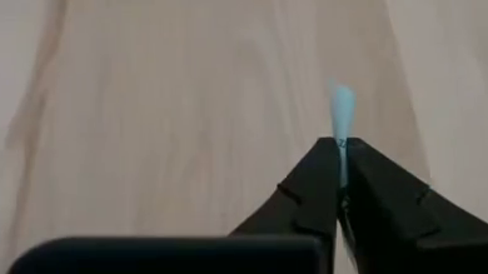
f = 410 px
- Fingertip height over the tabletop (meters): 0.088
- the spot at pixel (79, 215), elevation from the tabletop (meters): 0.000
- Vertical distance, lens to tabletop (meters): 0.191
